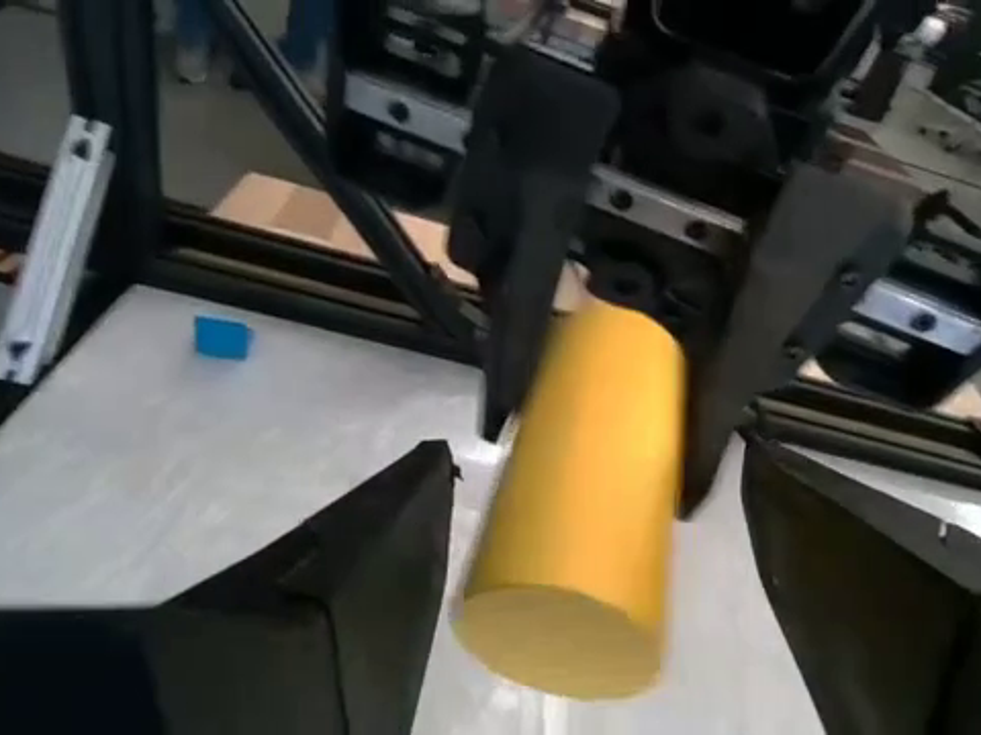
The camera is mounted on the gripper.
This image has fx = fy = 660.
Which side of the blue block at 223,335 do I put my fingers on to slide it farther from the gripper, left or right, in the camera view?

right

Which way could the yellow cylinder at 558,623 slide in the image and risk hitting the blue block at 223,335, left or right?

left

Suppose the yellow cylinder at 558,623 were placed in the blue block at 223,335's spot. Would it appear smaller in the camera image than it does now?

yes

